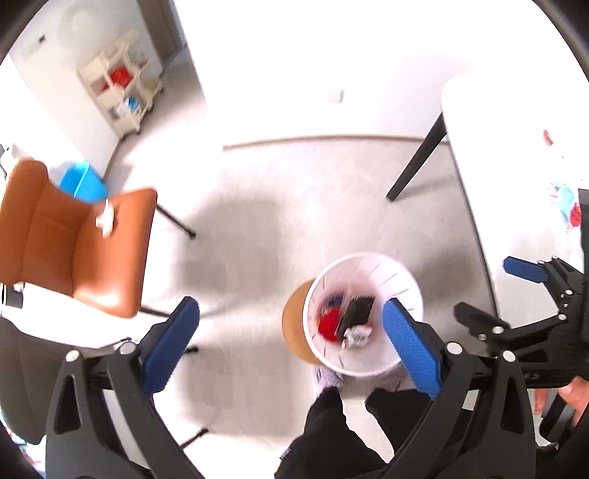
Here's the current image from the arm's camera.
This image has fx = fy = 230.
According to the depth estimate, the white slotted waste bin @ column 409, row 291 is 44.9 centimeters from the camera.
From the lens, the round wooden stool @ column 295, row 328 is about 64.7 centimeters away.
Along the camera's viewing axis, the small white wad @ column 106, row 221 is 58.6 centimeters out.
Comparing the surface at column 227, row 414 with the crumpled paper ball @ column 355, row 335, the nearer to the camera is the crumpled paper ball @ column 355, row 335.
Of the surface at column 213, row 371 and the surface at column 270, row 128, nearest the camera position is the surface at column 213, row 371.
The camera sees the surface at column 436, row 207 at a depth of 110.0 centimeters.
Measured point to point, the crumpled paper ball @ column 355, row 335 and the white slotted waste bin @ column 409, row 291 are 19.1 centimeters apart.
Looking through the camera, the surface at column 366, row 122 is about 115.4 centimeters away.
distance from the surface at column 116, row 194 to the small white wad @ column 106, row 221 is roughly 92.4 centimeters
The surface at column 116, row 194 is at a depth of 123.7 centimeters.
